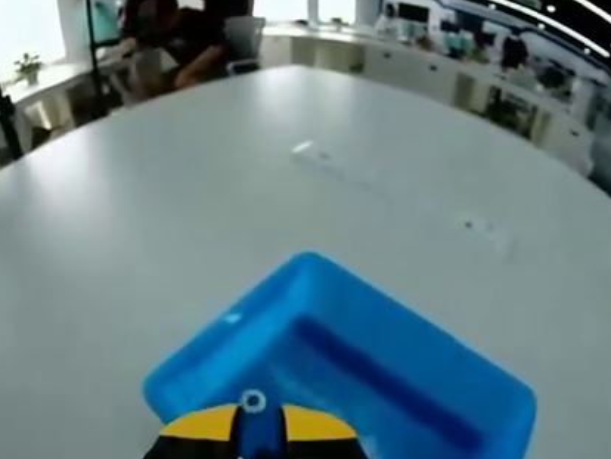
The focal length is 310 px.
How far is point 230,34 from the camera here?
1.607 meters

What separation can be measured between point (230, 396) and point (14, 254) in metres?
0.284

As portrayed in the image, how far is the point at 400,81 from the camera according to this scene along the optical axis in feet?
6.889

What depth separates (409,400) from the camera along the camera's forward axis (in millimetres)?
166

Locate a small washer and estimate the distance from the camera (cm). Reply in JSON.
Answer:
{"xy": [254, 402], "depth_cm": 16.0}

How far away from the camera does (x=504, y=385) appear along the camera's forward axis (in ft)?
0.425

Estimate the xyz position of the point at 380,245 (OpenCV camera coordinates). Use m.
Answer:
(0.068, 0.014, 0.279)

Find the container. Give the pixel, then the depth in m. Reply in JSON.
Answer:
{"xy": [402, 399], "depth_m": 0.167}

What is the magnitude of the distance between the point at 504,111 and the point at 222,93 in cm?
394.5

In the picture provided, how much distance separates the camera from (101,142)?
0.437m

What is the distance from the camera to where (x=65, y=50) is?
7.071 feet

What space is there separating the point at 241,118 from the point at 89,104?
2044mm

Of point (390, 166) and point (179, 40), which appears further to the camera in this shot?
point (179, 40)

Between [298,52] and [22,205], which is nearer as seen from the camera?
[22,205]

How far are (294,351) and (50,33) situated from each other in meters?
3.741

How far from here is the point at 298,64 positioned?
2605 millimetres

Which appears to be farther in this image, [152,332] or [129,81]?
[129,81]

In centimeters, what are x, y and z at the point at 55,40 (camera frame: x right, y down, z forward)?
(-244.4, -207.3, 200.6)

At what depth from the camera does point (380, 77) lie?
2187mm
